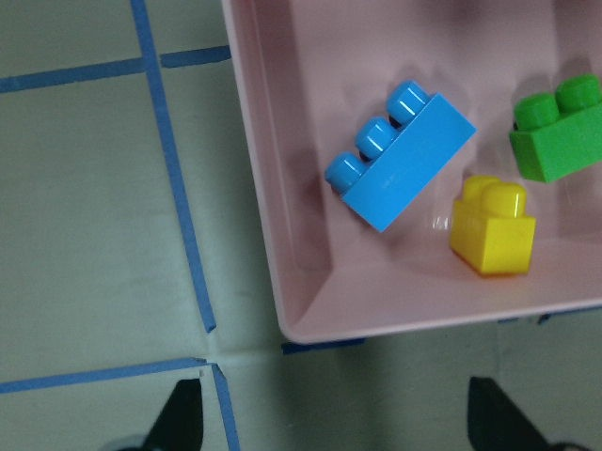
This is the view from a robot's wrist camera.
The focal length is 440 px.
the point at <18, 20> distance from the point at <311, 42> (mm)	205
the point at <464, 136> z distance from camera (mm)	294
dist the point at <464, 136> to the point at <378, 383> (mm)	217
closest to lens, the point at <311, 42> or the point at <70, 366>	point at <311, 42>
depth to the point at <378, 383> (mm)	376
